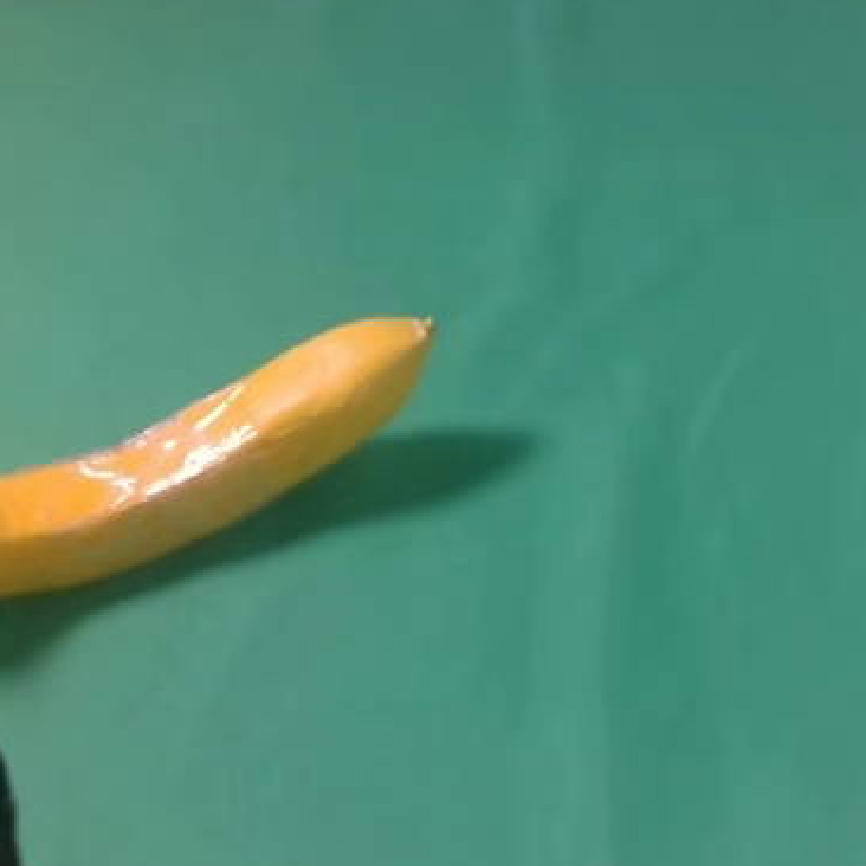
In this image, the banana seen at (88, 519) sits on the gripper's left.
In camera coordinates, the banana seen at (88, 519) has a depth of 16.3 inches.
